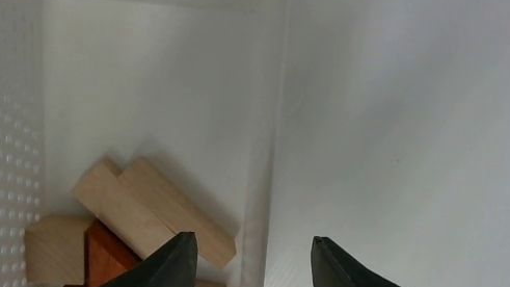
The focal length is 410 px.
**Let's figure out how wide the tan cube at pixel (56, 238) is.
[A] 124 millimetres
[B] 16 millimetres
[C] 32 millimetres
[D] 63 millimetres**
C

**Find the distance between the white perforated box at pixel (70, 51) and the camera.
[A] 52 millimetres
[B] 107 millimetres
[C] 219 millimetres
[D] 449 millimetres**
C

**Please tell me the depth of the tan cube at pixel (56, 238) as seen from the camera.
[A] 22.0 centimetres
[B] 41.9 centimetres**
A

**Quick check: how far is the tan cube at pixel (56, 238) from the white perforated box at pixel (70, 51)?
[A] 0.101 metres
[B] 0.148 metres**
A

